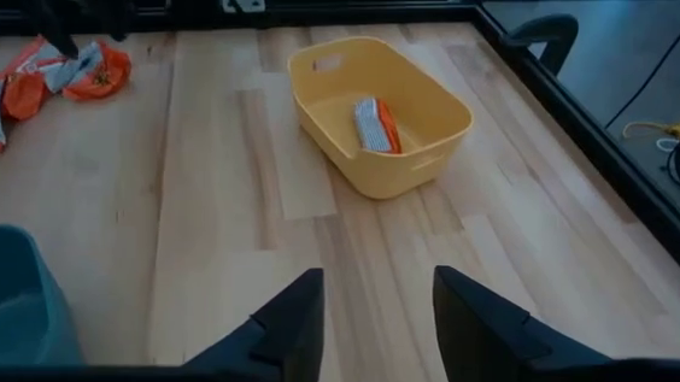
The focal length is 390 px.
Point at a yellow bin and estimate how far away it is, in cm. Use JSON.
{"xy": [396, 176], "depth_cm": 29.2}
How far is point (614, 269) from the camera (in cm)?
29.2
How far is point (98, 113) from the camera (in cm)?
36.6
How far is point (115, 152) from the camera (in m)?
0.336
